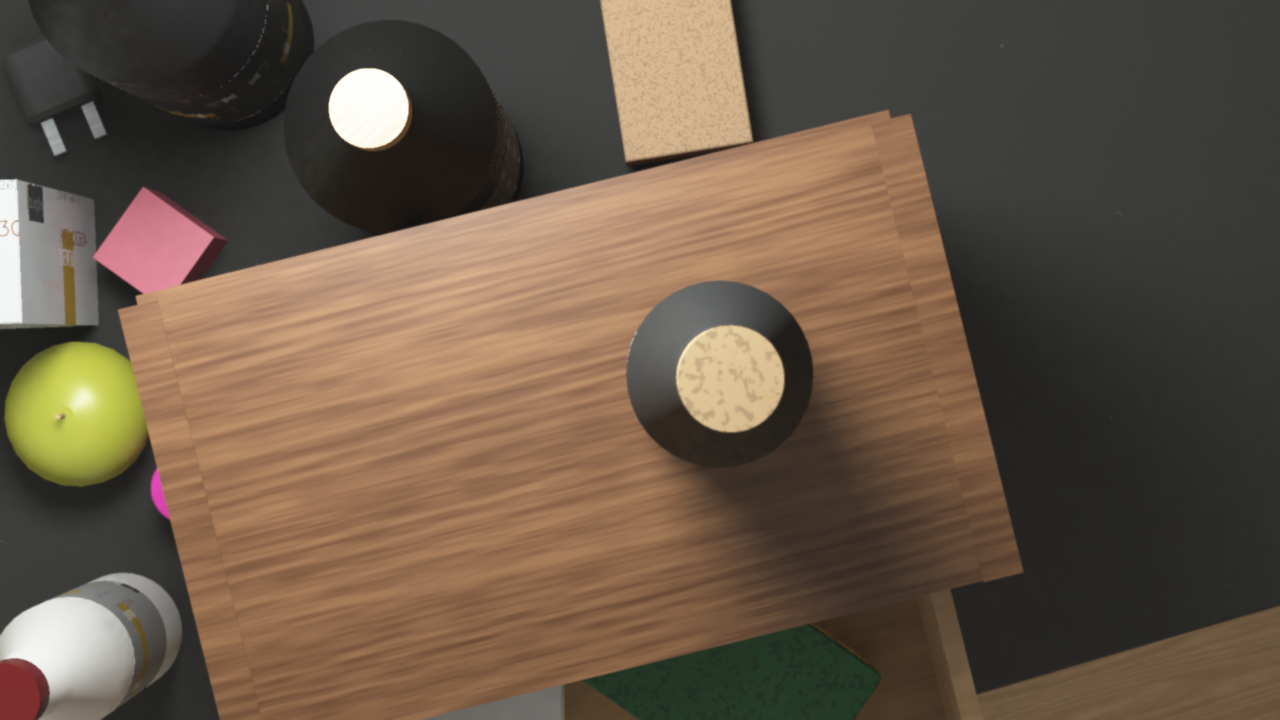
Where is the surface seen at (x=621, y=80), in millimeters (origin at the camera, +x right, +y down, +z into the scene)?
(-9, -139, 1195)

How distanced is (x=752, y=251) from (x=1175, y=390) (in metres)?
0.397

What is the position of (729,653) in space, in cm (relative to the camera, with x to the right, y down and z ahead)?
(3.6, 11.9, 98.0)

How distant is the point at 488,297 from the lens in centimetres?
90.9

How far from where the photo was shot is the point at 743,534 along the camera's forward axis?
2.985ft

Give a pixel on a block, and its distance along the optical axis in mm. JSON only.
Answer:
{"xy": [159, 244], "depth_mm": 1184}

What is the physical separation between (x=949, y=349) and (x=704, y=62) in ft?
1.087

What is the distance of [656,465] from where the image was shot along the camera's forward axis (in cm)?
91.0

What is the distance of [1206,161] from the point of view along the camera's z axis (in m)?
1.227

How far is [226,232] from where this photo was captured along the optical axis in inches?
48.30

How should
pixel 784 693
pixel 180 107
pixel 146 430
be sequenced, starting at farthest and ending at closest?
pixel 146 430, pixel 180 107, pixel 784 693

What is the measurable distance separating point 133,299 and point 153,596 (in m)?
0.152

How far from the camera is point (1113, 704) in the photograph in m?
1.935

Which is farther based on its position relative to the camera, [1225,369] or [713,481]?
[1225,369]

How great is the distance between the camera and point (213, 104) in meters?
1.108

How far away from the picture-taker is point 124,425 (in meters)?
1.172

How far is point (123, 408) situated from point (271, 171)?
0.479 feet

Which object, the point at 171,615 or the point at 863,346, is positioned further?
the point at 171,615
